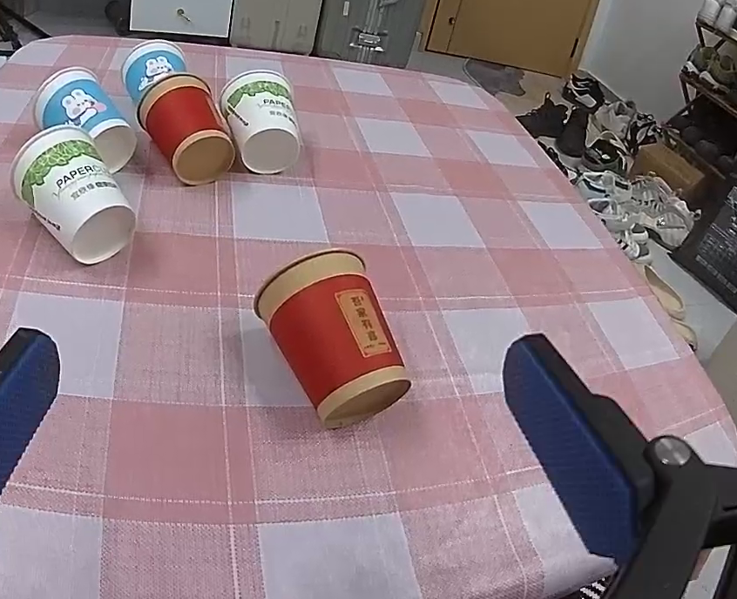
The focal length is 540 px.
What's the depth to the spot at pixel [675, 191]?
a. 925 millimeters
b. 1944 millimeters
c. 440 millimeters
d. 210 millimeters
b
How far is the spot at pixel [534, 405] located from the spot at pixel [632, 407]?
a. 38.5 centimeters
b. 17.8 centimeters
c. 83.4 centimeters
a
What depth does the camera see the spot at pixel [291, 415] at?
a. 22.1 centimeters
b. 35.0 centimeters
b
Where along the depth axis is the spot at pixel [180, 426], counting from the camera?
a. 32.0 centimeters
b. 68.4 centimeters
a
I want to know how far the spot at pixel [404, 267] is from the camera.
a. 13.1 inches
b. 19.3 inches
b
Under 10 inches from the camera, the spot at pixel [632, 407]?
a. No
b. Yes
a
